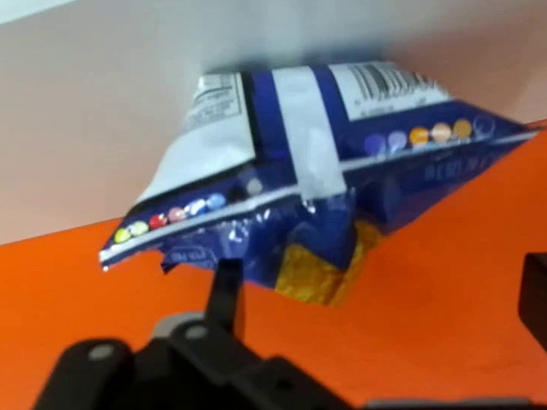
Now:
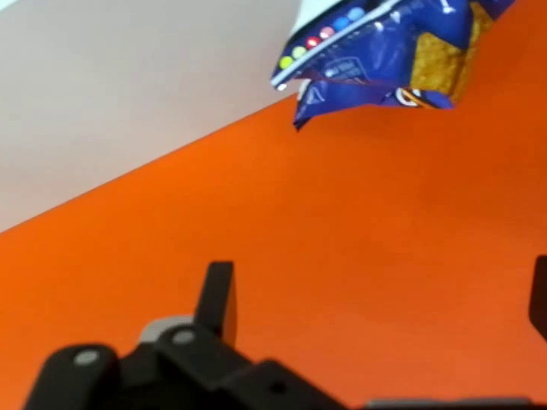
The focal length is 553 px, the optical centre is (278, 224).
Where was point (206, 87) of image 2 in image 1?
[62, 186]
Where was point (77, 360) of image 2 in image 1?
on the gripper
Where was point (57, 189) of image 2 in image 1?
out of view
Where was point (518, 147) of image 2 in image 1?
[412, 320]
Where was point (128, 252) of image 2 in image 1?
out of view
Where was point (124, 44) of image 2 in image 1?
out of view
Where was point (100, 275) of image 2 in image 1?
out of view
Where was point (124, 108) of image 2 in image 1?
out of view
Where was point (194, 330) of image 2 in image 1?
on the gripper
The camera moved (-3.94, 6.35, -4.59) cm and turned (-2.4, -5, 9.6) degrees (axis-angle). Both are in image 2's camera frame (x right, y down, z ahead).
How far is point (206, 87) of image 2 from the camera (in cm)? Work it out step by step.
Same point in image 1: (62, 186)
Lens distortion: small
Corrected for the turn = (62, 186) rotated by (2.4, 5, -9.6) degrees = (110, 196)
Disparity in y = 196 − 87 = 109 px
Pixels from centre = 196 − 224 = -28 px
Depth = (focal length × move down − pixels from centre × move ahead) / disparity = (553 × 6.35 − (-28) × (-4.59)) / 109 = (3511.55 − 128.52) / 109 = 3383.03 / 109 = 31.0 cm
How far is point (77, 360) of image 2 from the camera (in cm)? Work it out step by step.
Same point in image 1: it moves with the camera, so can't triangulate
Depth ≈ 10.6 cm
